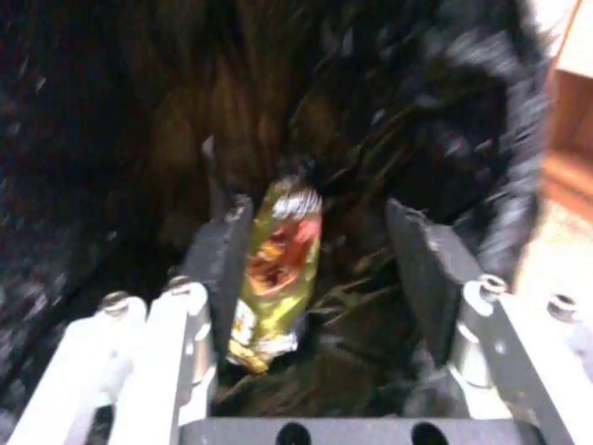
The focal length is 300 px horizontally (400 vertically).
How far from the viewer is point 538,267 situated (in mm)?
696

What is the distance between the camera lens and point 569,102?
942mm

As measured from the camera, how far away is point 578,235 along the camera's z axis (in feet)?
2.590

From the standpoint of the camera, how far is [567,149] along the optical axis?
3.252 feet

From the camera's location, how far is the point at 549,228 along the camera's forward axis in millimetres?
806

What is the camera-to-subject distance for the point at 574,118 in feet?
3.234

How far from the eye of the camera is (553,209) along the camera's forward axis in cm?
87.3
